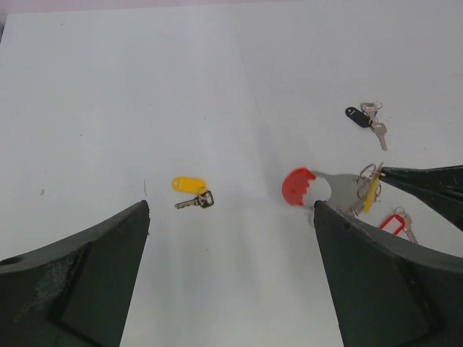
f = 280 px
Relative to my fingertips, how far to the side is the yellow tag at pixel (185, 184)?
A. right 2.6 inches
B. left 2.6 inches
B. left 2.6 inches

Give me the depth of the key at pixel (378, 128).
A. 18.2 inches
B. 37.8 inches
A. 18.2 inches

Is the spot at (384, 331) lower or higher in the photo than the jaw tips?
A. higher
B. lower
B. lower

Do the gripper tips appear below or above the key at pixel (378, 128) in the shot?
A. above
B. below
B. below

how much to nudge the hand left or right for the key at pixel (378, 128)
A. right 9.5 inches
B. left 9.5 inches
A. right 9.5 inches

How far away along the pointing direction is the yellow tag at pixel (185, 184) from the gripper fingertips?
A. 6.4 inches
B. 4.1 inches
A. 6.4 inches

